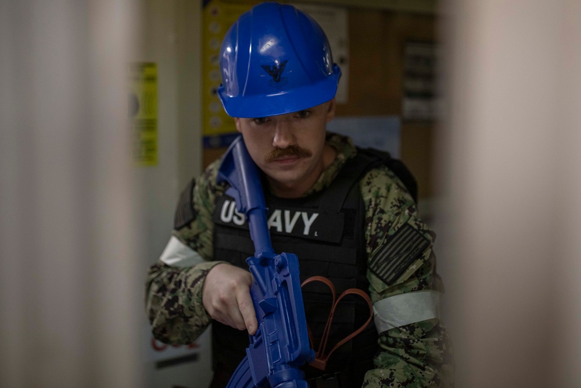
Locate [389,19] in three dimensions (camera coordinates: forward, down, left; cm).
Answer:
(206, -70, -40)

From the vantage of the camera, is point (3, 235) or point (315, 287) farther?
point (315, 287)

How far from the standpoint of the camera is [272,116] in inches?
41.6

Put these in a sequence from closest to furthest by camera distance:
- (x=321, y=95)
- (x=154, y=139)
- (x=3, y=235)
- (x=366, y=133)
(x=3, y=235), (x=321, y=95), (x=154, y=139), (x=366, y=133)

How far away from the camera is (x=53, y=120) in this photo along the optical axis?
75cm

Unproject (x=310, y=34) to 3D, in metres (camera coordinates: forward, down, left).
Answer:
(1.08, -0.33, -0.04)

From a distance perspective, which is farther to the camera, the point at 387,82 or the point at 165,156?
the point at 387,82

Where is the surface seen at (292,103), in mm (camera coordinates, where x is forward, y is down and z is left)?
(1040, -181, -4)

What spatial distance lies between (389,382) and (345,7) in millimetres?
1388

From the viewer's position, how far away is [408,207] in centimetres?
114

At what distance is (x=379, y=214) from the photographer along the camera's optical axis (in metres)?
1.12

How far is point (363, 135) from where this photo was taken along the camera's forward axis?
6.67 ft

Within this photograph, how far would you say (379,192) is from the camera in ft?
3.78

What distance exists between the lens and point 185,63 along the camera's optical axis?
156 cm

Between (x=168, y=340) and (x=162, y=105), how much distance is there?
67 cm

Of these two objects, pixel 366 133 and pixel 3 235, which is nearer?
pixel 3 235

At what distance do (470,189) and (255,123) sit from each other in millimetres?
638

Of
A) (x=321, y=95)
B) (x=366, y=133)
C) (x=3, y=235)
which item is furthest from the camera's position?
(x=366, y=133)

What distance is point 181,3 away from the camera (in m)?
1.51

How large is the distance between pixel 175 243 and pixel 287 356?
605mm

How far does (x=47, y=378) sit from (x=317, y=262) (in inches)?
23.0

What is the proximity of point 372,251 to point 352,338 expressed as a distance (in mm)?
193

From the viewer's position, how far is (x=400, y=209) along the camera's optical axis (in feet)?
3.70
